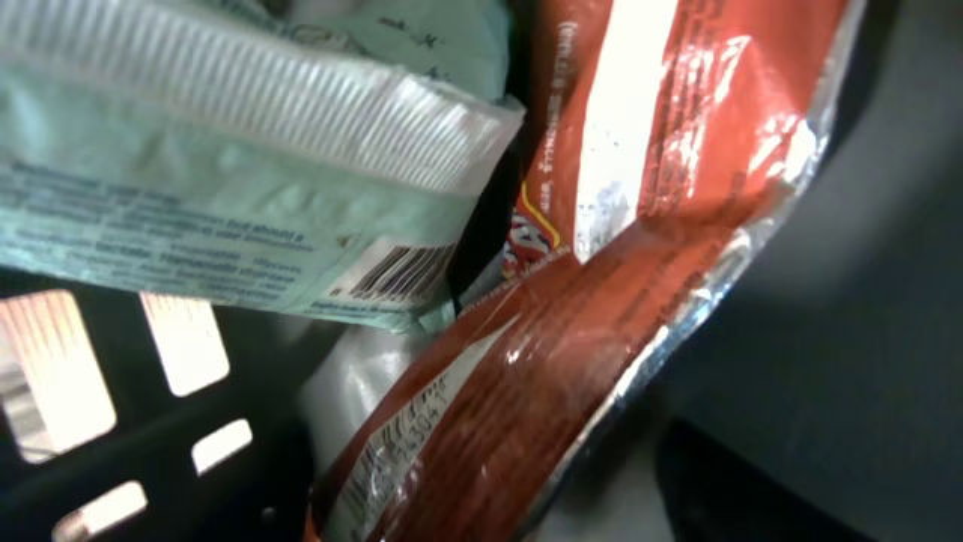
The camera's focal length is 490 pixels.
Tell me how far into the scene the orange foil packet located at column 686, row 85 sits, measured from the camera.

around 2.3 inches

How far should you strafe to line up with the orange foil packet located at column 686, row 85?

right by 1.0 inches

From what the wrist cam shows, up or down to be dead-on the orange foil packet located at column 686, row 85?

up

